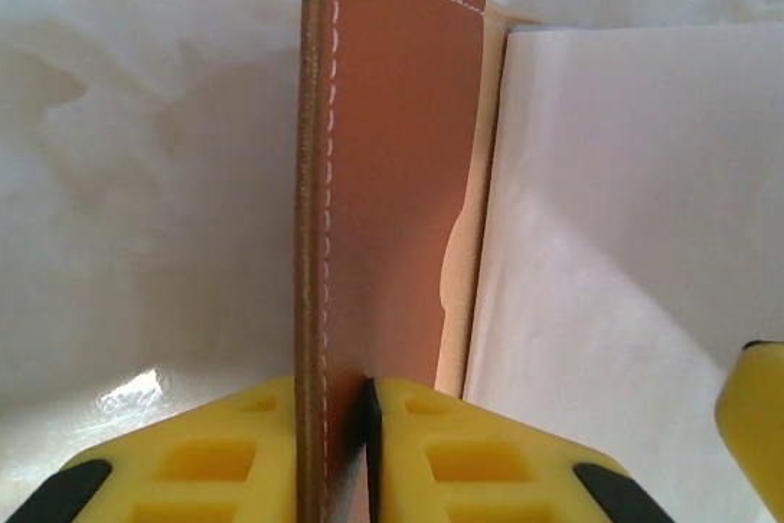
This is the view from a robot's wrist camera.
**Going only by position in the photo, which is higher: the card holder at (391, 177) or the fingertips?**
the card holder at (391, 177)

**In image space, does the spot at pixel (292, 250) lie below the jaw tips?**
nope

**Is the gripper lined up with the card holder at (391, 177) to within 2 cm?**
nope

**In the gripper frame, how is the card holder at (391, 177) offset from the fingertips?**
right: 0.7 cm, up: 3.7 cm and forward: 0.8 cm

